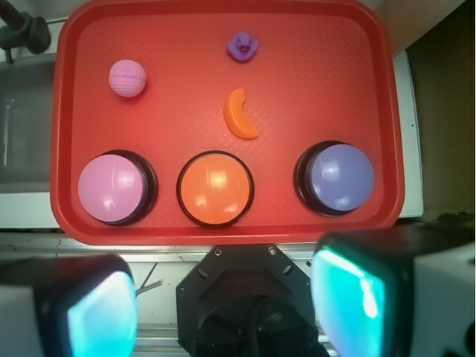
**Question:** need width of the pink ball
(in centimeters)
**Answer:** 3.9

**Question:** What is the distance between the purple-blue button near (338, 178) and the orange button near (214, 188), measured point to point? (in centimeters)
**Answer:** 13.1

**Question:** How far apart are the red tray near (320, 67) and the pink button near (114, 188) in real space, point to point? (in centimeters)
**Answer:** 28.0

